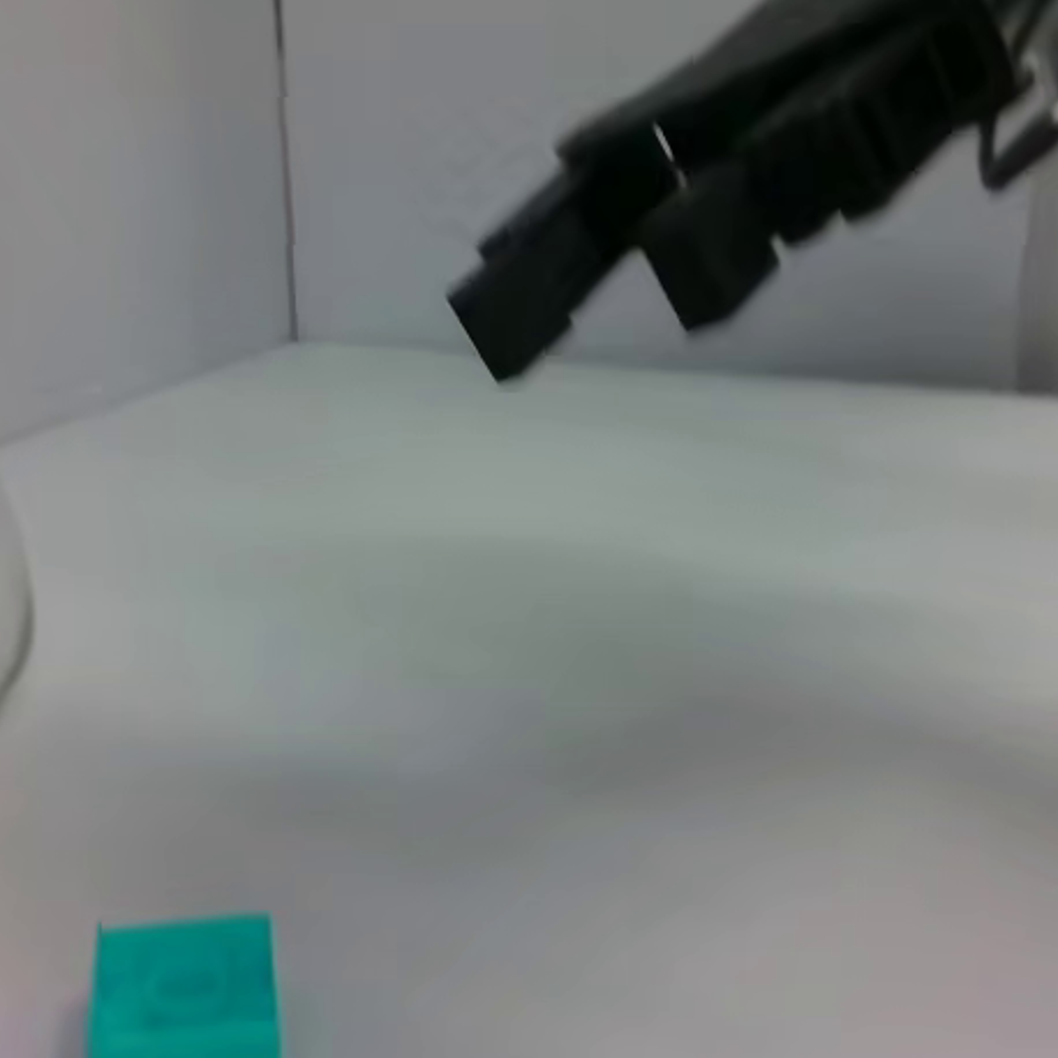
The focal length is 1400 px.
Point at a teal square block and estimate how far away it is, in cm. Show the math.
Location: (183, 989)
Edge pixels: (91, 986), (276, 986)
Size in the image = 276 - 91 = 185 px
True size: about 3.2 cm
Depth = focal length * true size / size in the image = 1400 * 3.2 / 185 = 24.2 cm
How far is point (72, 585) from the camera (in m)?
0.463
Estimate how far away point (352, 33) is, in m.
0.771
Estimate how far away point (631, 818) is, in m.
0.317
